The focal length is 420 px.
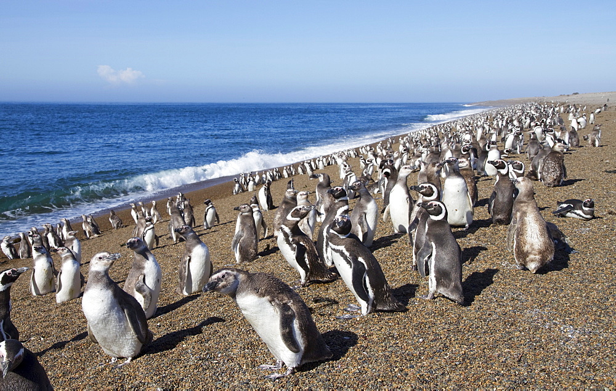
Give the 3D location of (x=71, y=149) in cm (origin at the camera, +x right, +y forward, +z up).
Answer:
(-2324, 4122, 455)

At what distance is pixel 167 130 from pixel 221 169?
120ft

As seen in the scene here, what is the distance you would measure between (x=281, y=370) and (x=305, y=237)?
2.72 meters

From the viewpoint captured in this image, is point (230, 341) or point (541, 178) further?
point (541, 178)

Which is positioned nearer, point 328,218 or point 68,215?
point 328,218

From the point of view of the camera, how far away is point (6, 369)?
3.52 m

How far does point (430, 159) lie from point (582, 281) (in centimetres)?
1015

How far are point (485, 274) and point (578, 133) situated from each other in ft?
82.2

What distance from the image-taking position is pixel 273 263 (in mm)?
8312

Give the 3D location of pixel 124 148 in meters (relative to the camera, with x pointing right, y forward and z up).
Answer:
(-18.39, 42.03, 4.76)

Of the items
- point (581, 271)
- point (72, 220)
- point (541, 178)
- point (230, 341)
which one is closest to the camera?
point (230, 341)

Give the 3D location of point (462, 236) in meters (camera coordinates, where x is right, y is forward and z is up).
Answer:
(3.12, 8.43, -0.83)

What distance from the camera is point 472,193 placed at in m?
10.3

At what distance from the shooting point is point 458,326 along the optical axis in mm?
4996

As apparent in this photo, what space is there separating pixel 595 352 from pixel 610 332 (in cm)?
52

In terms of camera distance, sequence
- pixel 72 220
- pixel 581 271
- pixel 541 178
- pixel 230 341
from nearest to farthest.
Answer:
pixel 230 341, pixel 581 271, pixel 541 178, pixel 72 220

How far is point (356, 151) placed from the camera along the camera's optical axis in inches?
1353

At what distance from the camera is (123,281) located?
28.5 feet

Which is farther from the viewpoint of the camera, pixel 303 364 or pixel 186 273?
pixel 186 273

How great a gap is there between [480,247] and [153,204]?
13011 mm

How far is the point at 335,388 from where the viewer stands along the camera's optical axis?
13.3 ft

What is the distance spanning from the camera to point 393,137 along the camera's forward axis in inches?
1859

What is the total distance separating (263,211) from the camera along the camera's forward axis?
1560cm
